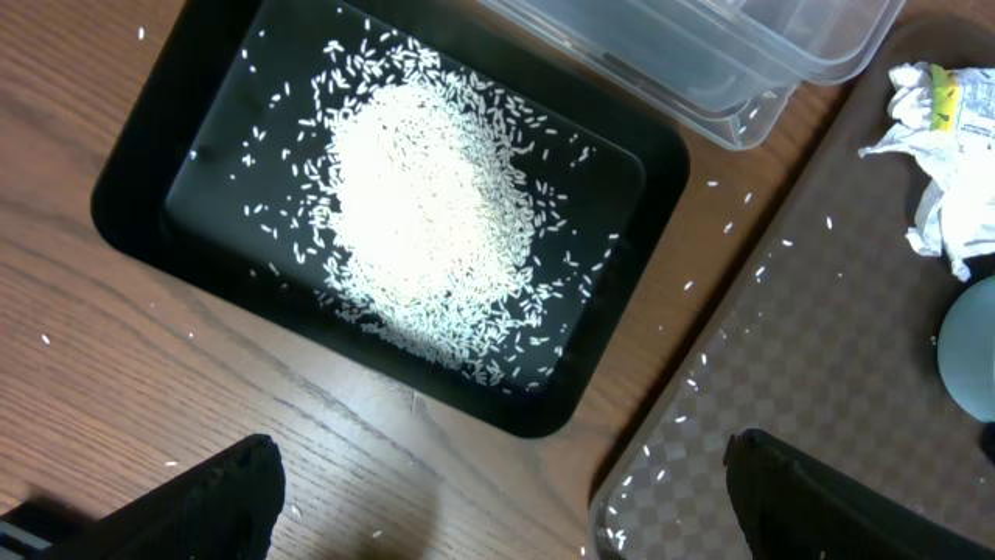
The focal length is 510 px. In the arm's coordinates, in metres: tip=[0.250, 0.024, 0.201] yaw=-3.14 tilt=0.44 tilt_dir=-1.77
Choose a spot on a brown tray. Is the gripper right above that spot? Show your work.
Brown tray: pixel (810, 366)
Spot straight below the gripper: (466, 329)
Gap right in the picture: about 0.219 m
Gap up in the picture: about -0.022 m
Picture right, in the arm's axes = (cos(yaw), sin(yaw)) = (cos(-3.14), sin(-3.14)) = (-1.000, -0.002)
Picture up, in the arm's axes = (-sin(yaw), cos(yaw)) = (0.002, -1.000)
Move = gap right * picture right + gap up * picture up = 0.219 * (-1.000, -0.002) + (-0.022) * (0.002, -1.000) = (-0.219, 0.022) m
New position = tip + move = (0.250, 0.024) + (-0.219, 0.022) = (0.031, 0.046) m
Length of the move = sqrt((-0.219)^2 + 0.022^2) = 0.220 m
Lined up (within 0.02 m)? 0.220 >= 0.02, so no
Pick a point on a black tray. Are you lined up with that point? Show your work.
Black tray: pixel (171, 220)
Spot straight below the gripper: (466, 329)
Gap right in the picture: about -0.170 m
Gap up in the picture: about 0.063 m
Picture right, in the arm's axes = (cos(yaw), sin(yaw)) = (cos(-3.14), sin(-3.14)) = (-1.000, -0.002)
Picture up, in the arm's axes = (-sin(yaw), cos(yaw)) = (0.002, -1.000)
Move = gap right * picture right + gap up * picture up = -0.170 * (-1.000, -0.002) + 0.063 * (0.002, -1.000) = (0.170, -0.063) m
New position = tip + move = (0.250, 0.024) + (0.170, -0.063) = (0.420, -0.039) m
Length of the move = sqrt(0.170^2 + (-0.063)^2) = 0.181 m
Lined up (within 0.02 m)? 0.181 >= 0.02, so no
